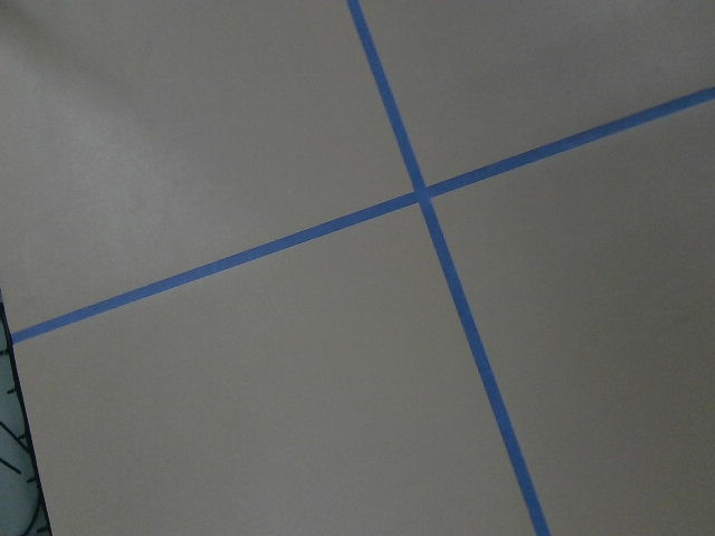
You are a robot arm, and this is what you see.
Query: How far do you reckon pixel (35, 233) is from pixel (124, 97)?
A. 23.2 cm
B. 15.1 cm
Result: B.
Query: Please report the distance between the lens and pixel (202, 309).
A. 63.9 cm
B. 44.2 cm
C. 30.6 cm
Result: B.
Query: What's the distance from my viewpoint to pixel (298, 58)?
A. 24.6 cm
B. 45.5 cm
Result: B.
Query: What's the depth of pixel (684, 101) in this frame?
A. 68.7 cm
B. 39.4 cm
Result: B.
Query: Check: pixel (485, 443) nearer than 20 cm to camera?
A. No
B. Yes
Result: A.
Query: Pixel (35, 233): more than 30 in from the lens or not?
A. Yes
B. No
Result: B.
